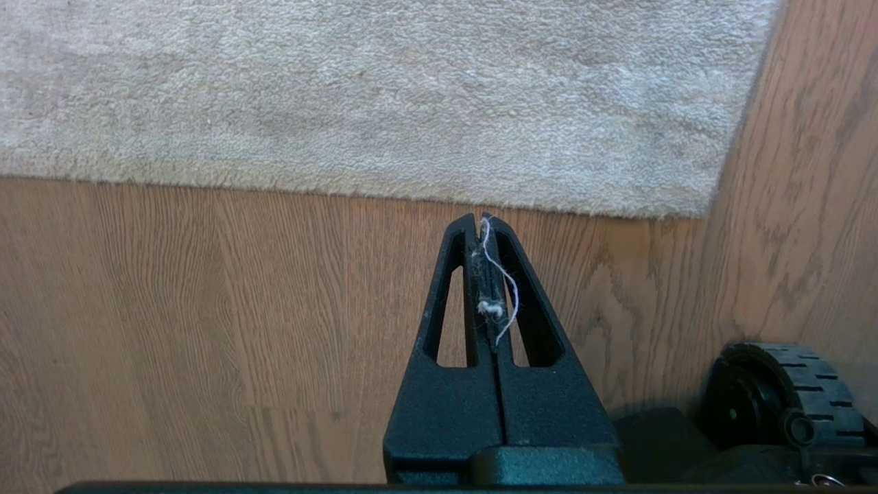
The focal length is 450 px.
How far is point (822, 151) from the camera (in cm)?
41.0
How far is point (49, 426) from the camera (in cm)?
60.7
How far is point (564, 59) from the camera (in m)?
0.376
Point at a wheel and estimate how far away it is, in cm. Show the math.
Location: (778, 402)
Edges: (704, 396), (850, 393)
Apparent span = √((850 − 704)² + (396 − 393)²) = 146 px
True span ≈ 13.8 cm
Distance from the camera = focal length × true span ÷ apparent span = 450 × 13.8 ÷ 146 = 42.5 cm
